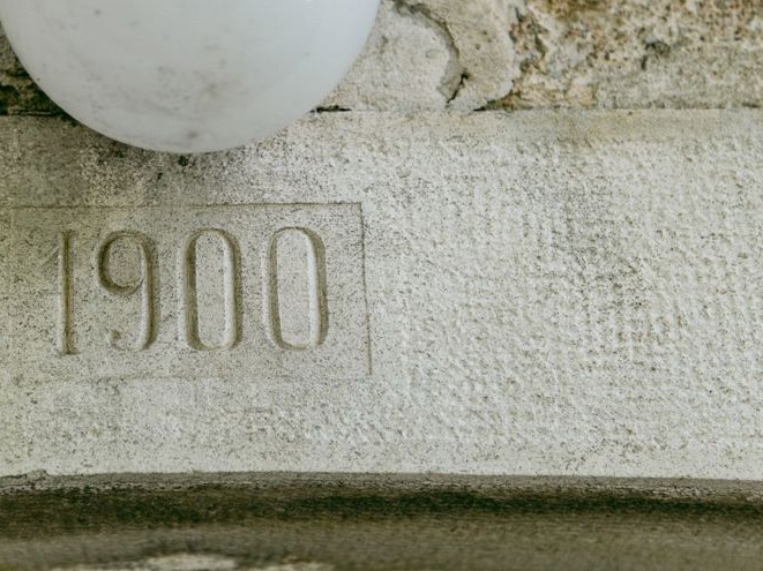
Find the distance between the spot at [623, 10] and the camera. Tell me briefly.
Somewhere near 1060 mm.
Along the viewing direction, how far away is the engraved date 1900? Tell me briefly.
The engraved date 1900 sits about 990 mm away.
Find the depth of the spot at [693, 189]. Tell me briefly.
I'd say 1013 mm.
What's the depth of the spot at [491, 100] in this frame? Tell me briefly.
I'd say 1041 mm.
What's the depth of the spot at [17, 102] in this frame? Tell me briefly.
It's 1027 mm away.
